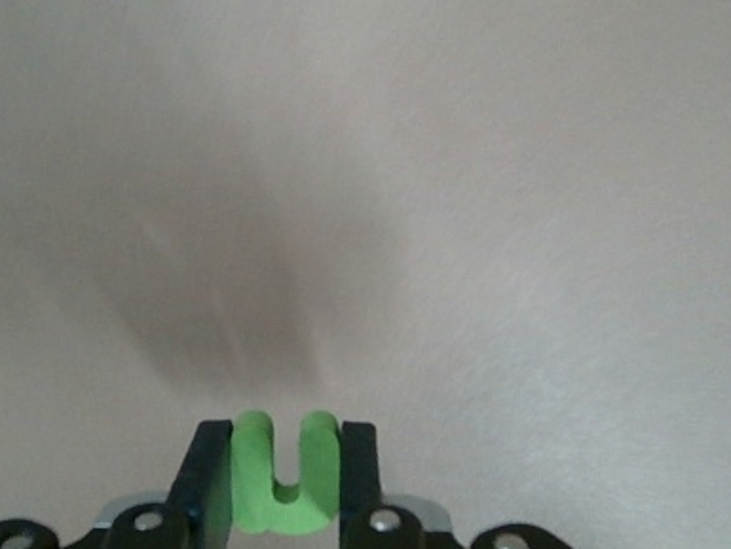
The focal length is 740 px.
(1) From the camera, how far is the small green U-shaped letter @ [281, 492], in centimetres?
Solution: I'd say 15.7cm.
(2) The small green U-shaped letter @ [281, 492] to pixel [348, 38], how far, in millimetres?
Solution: Just about 106mm.
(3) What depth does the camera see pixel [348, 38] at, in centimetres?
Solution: That's 17.6cm.
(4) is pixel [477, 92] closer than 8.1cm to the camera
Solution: Nope.
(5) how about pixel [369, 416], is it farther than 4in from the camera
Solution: Yep.
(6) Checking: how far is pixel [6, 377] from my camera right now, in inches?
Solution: Roughly 7.4in.
